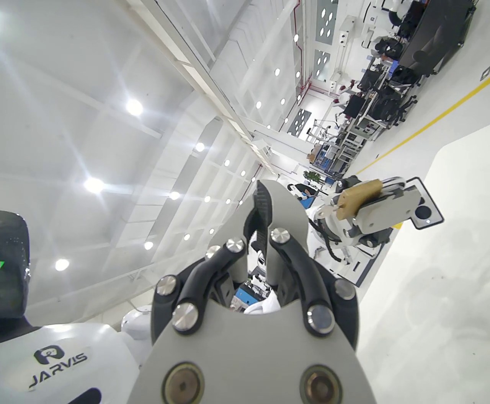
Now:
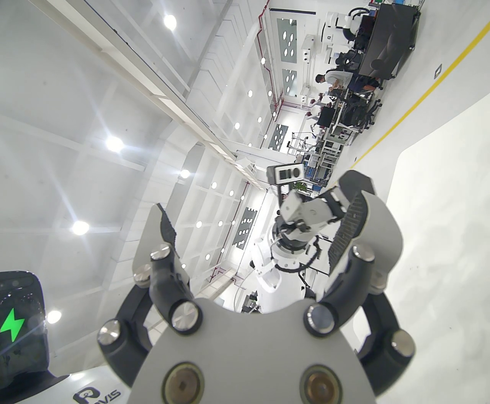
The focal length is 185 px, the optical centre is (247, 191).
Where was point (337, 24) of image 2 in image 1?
[384, 6]
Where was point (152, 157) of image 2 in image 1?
[170, 126]
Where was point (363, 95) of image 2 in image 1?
[398, 89]
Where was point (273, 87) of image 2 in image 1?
[303, 68]
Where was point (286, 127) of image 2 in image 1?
[309, 113]
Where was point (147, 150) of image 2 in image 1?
[165, 118]
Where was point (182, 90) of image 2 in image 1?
[207, 60]
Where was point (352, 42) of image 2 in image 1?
[397, 27]
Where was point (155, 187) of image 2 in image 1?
[170, 156]
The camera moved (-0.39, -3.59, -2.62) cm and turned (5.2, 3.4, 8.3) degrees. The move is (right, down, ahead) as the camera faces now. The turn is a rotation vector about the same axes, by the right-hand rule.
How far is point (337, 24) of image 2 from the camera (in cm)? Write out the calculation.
In image 1: (384, 6)
Lens distortion: too large to triangulate
Estimated depth ≈ 288.9 cm
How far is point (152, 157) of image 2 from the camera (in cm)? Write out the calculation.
In image 1: (170, 126)
Lens distortion: small
With the camera's turn undone = (170, 126) rotated by (-5.2, -3.4, -8.3) degrees = (151, 155)
Shift in y = 155 - 157 = -2 px, too small to triangulate
Estimated depth ≈ 328.5 cm
